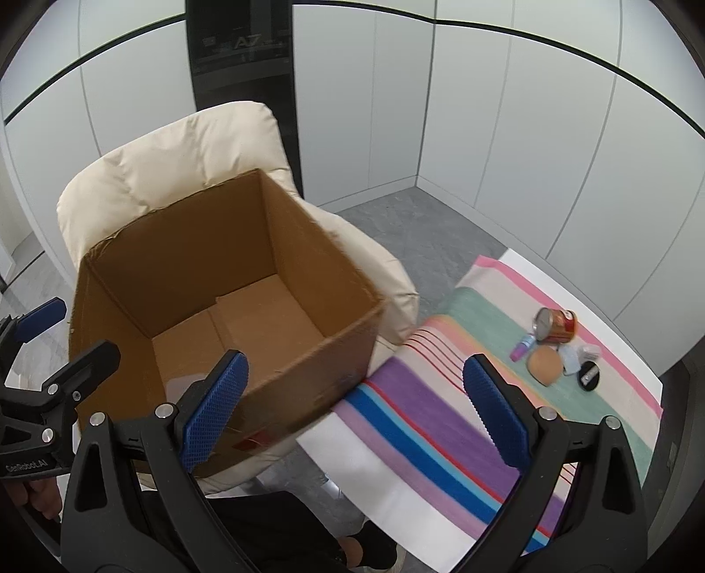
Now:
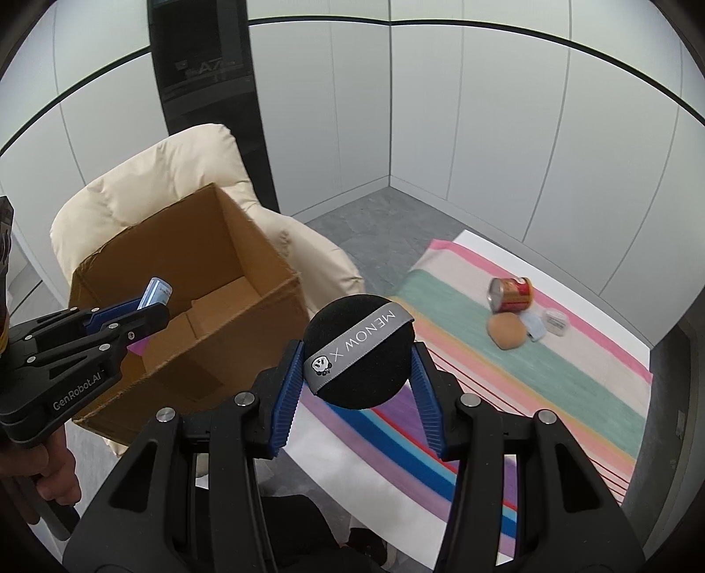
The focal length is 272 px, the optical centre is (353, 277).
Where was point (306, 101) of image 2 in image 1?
[344, 91]
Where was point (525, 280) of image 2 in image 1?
[571, 314]
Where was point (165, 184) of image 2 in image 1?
[193, 163]
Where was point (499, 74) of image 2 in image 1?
[543, 89]
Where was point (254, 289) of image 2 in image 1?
[288, 291]
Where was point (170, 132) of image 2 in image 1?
[199, 107]
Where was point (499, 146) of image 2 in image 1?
[535, 161]
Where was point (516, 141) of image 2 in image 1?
[553, 159]
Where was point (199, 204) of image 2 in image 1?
[239, 191]
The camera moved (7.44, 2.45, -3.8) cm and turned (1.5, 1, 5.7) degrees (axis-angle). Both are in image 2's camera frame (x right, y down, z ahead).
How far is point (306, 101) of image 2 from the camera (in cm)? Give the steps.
In image 1: (344, 91)
Lens distortion: too large to triangulate
Estimated depth ≈ 98.2 cm
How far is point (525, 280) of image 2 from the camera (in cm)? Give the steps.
In image 1: (571, 314)
Lens distortion: too large to triangulate
Estimated depth ≈ 37.6 cm
